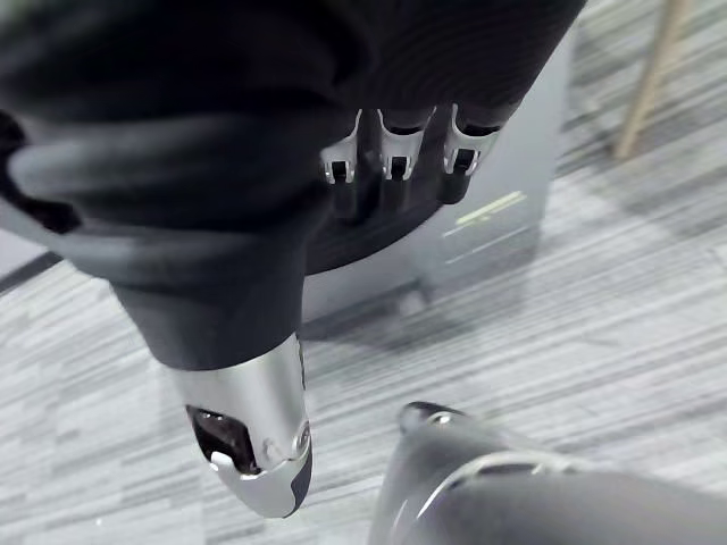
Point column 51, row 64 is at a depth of 0.03 m.
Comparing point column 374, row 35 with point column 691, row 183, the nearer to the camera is point column 374, row 35.
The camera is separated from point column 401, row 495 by 0.20 m.
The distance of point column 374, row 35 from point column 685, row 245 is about 0.70 m.
